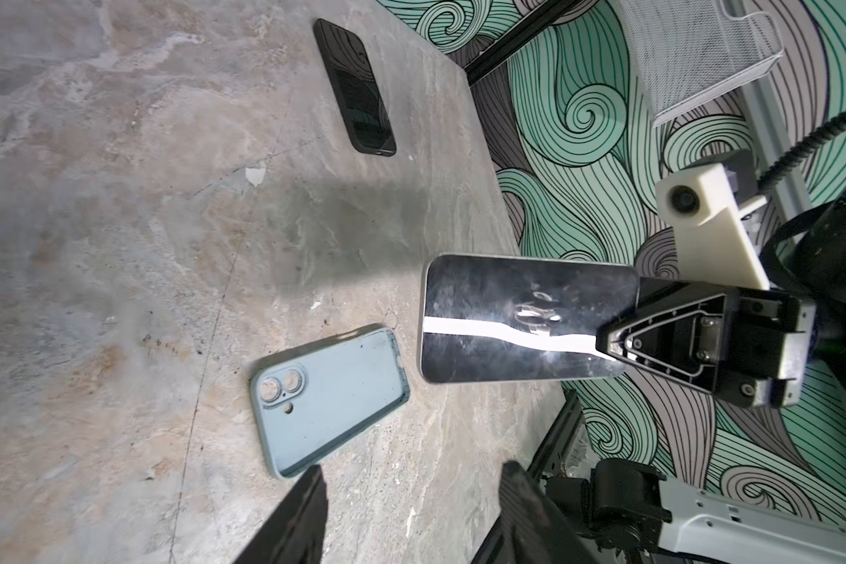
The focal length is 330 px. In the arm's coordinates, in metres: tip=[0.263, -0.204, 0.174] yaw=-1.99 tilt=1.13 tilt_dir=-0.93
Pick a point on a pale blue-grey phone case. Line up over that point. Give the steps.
Pale blue-grey phone case: pixel (352, 388)
Where the gripper would land: (204, 470)
Offset right in the image ~ 0.105 m
Offset up in the image ~ 0.058 m
Image right, in the arm's axes = (cos(yaw), sin(yaw)) = (cos(-1.99), sin(-1.99)) = (-0.407, -0.913)
Image up, in the arm's axes = (-sin(yaw), cos(yaw)) = (0.913, -0.407)
Move = offset right * image right + offset up * image up = 0.105 * (-0.407, -0.913) + 0.058 * (0.913, -0.407) = (0.010, -0.119) m
Goal = tip + move = (0.263, -0.204) + (0.010, -0.119) = (0.273, -0.323) m
Distance to move = sqrt(0.010**2 + (-0.119)**2) = 0.119 m
Lined up before the move (within 0.02 m)? 0.119 >= 0.02, so no
